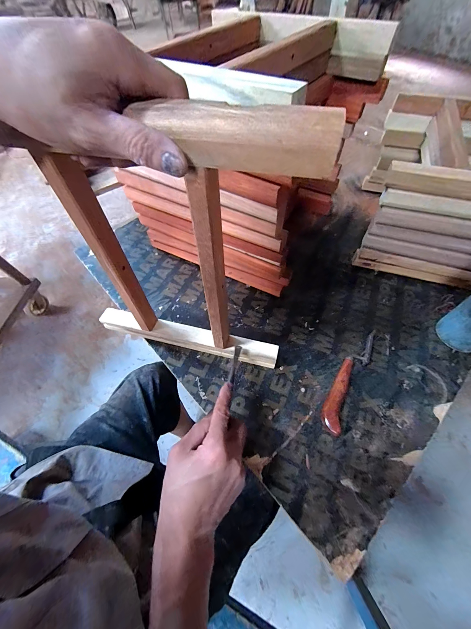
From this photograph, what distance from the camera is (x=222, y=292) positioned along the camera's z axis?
0.989ft

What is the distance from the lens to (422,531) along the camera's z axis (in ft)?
2.658

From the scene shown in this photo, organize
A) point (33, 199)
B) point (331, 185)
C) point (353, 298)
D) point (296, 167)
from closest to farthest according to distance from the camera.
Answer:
point (296, 167), point (353, 298), point (331, 185), point (33, 199)

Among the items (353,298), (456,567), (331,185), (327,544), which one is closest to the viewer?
(327,544)

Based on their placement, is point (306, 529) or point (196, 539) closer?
point (196, 539)

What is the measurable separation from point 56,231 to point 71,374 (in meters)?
1.158

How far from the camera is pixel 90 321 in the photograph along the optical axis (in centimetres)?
127.2

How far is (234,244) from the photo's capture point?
423mm

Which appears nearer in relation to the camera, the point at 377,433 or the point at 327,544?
the point at 327,544

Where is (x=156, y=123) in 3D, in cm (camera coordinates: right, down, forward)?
(-5.2, -12.5, 15.7)

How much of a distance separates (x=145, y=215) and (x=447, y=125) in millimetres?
571

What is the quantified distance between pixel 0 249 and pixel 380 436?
2.336 metres

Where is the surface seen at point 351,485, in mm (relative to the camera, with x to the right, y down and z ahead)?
(154, 228, 320)

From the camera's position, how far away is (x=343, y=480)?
0.324 meters

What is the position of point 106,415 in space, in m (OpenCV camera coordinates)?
(-0.293, 0.230, 0.542)

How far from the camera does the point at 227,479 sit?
250 mm

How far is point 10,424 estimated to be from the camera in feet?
3.459

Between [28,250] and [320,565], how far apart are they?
2223mm

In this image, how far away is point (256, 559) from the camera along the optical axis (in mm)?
771

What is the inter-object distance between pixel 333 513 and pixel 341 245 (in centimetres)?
50.6

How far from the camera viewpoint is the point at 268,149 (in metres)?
0.151

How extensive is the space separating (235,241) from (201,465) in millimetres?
330

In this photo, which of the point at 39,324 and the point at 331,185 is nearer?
the point at 331,185
